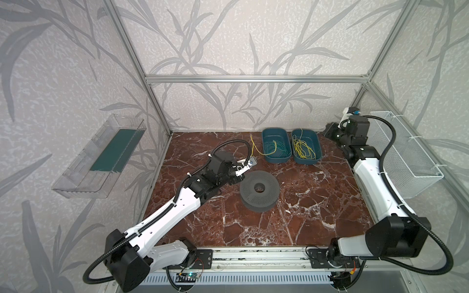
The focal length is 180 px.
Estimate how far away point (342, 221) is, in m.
0.86
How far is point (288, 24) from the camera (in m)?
0.80
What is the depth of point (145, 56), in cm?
88.6
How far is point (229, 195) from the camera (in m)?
0.94
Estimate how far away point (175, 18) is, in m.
0.77
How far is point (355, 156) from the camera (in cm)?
55.5
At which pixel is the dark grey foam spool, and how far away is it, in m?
(264, 201), 0.853 m
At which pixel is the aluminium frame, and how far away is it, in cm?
(149, 79), 96.0 cm
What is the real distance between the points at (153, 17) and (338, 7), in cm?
78.5
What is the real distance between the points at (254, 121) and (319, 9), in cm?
67.2
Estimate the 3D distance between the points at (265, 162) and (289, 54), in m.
0.59
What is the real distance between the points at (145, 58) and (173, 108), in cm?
31.1
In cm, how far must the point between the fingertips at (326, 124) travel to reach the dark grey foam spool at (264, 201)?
45.0
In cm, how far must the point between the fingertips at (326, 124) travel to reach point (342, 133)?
14.7
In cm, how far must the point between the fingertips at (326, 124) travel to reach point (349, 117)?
20.0
